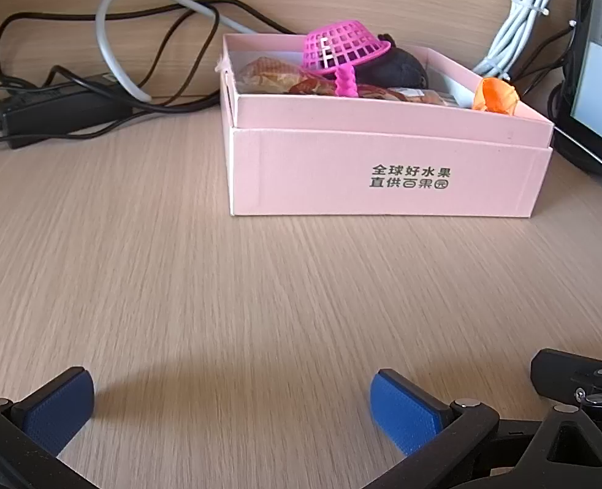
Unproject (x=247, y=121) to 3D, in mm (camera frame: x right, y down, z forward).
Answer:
(-25, -61, 219)

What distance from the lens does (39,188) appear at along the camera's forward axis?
257mm

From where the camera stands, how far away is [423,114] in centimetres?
23.0

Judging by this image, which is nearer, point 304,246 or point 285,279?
point 285,279

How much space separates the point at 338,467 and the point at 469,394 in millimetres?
62

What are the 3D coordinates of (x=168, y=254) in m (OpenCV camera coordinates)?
(-0.063, 0.005, 0.214)

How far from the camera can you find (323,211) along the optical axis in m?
0.254

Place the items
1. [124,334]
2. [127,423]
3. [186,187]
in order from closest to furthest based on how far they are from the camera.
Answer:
[127,423] → [124,334] → [186,187]

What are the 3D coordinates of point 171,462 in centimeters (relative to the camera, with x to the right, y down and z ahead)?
(-3.9, 6.9, 12.8)

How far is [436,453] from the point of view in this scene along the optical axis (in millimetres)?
79

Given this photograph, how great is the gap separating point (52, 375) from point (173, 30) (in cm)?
33.4

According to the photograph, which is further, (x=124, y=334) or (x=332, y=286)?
(x=332, y=286)

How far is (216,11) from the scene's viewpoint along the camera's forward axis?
1.181 feet

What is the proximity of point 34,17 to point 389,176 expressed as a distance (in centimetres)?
31.5

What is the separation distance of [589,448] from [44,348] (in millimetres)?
181

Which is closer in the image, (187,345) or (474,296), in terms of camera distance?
(187,345)

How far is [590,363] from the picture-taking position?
0.135m

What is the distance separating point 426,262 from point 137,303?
0.142 m

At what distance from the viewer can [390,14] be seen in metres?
0.402

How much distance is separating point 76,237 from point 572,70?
1.494 feet

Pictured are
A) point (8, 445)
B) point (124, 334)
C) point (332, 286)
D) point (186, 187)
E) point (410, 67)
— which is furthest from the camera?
point (410, 67)

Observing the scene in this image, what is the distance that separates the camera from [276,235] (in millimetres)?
236

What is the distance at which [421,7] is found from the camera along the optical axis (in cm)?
40.2
